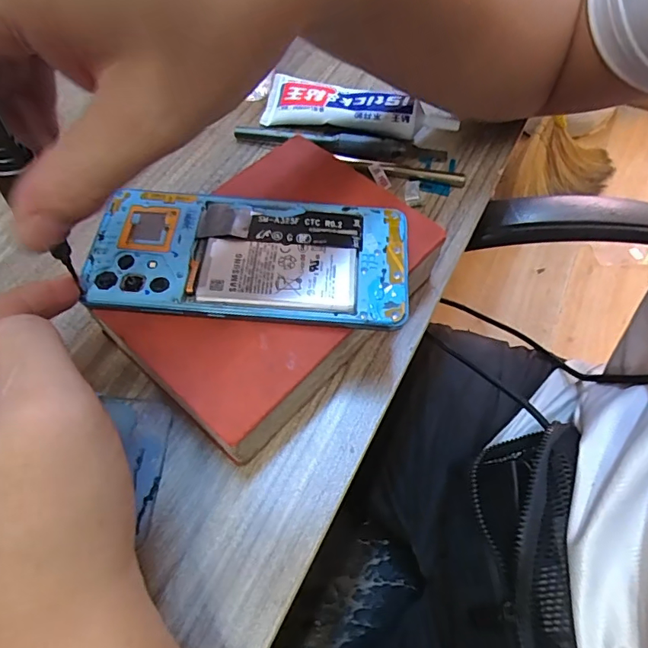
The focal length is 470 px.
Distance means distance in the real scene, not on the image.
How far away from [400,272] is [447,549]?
0.23m

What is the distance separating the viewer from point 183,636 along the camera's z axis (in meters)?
0.20

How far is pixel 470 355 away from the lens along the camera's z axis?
42.6cm

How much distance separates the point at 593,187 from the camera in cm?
138.8

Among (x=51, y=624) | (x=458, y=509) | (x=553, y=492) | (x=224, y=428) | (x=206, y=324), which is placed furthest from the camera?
(x=458, y=509)

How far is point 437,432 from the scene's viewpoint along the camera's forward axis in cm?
39.9

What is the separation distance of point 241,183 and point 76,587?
0.20 meters

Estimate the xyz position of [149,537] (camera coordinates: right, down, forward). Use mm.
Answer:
(-79, 97, 215)

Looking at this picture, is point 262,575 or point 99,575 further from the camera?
point 262,575

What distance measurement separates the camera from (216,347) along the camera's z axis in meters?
0.22

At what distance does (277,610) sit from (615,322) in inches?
46.59

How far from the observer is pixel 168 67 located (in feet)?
0.46

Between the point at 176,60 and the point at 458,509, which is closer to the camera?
the point at 176,60

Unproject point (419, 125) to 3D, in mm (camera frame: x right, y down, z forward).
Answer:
(68, -141, 338)

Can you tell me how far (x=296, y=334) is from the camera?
226 mm

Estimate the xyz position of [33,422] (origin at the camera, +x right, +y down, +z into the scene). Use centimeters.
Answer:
(-8.4, 2.9, 13.8)

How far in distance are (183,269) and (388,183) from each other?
0.16 metres

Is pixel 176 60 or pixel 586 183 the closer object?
pixel 176 60

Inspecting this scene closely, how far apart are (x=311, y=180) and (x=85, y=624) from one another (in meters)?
0.23

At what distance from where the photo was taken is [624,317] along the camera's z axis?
113.6 centimetres

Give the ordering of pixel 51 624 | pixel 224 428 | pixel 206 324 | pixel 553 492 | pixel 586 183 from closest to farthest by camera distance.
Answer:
pixel 51 624 < pixel 224 428 < pixel 206 324 < pixel 553 492 < pixel 586 183

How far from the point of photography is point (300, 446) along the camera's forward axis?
9.39 inches

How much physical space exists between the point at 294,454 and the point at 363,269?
9.9 cm
